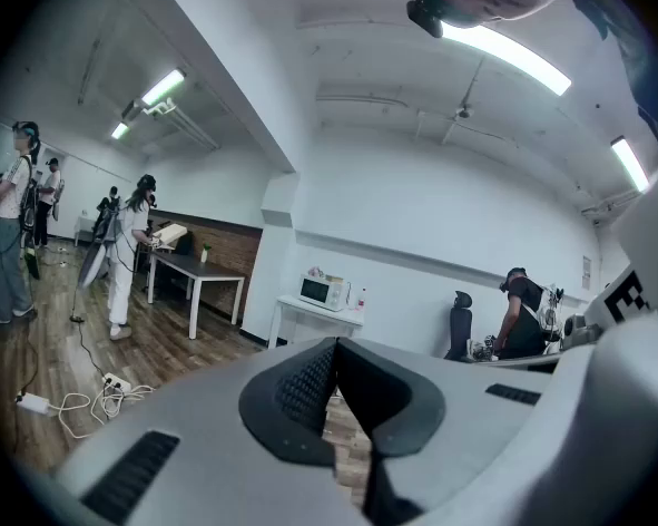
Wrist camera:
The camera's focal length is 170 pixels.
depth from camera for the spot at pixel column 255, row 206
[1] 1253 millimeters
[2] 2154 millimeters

2

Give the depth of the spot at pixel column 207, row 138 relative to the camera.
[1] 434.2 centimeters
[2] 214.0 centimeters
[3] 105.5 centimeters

2

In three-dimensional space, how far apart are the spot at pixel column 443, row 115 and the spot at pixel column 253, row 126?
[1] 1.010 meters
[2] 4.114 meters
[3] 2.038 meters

3

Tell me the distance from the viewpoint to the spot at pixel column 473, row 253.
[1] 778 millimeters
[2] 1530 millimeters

2

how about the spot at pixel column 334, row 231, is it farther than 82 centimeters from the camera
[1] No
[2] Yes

2

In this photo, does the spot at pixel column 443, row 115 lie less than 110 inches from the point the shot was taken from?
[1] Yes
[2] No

1

